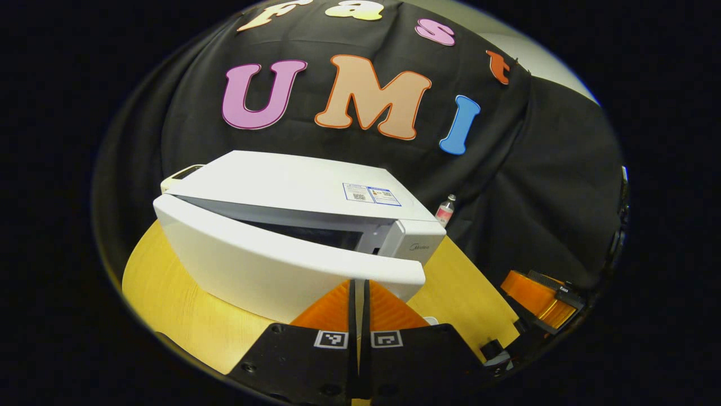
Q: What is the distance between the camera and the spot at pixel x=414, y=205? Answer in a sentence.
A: Measured from the camera, the spot at pixel x=414, y=205 is 27.8cm away.
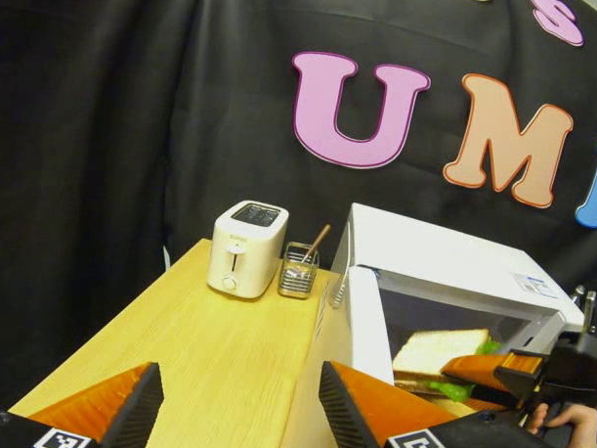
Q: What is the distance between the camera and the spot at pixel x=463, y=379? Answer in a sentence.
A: Measured from the camera, the spot at pixel x=463, y=379 is 21.6cm away.
